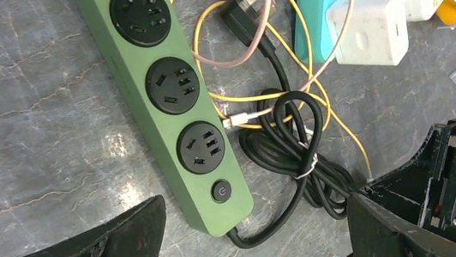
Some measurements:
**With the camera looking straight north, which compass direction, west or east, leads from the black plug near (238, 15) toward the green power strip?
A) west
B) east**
A)

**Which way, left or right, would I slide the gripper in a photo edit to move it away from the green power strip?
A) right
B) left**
A)

